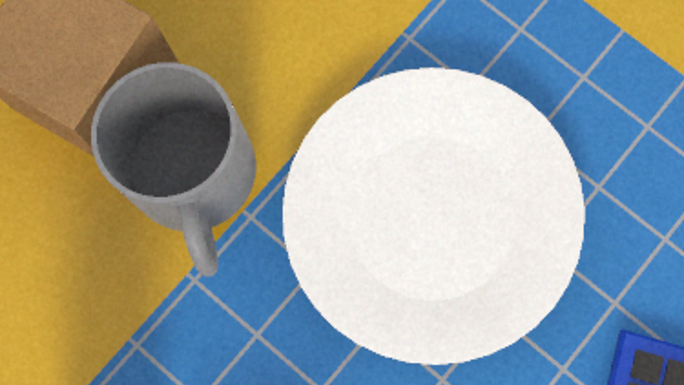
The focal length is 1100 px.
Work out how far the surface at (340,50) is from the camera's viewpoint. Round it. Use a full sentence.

Relative to the camera, the surface at (340,50) sits at a depth of 69 cm.

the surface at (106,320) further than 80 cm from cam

no

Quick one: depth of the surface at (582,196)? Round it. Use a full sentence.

In this image, the depth of the surface at (582,196) is roughly 66 cm.

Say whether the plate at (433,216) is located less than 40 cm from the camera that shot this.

no

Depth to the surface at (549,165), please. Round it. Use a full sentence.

The surface at (549,165) is at a depth of 65 cm.

